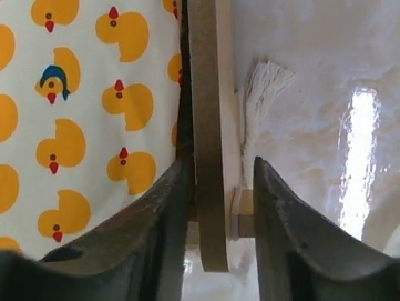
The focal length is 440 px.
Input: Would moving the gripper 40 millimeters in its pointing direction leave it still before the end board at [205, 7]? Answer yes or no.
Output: No
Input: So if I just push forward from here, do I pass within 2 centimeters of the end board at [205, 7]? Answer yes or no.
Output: No
